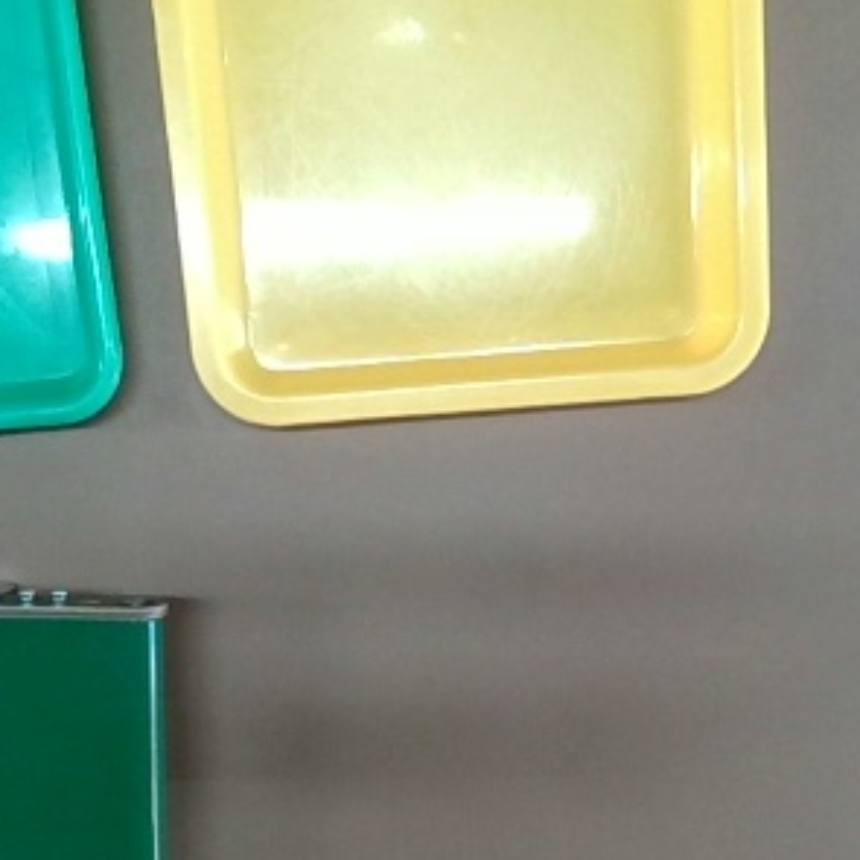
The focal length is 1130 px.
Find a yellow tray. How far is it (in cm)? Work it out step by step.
Location: (464, 94)
Opposite edges: (170, 148), (761, 135)
Span in pixels = √((761 − 170)² + (148 − 135)²) = 591 px
Actual span ≈ 26.2 cm
Depth = focal length × actual span ÷ span in pixels = 1130 × 26.2 ÷ 591 = 50.1 cm
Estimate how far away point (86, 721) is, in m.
0.50
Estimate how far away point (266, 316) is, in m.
0.53
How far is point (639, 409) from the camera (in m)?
0.55
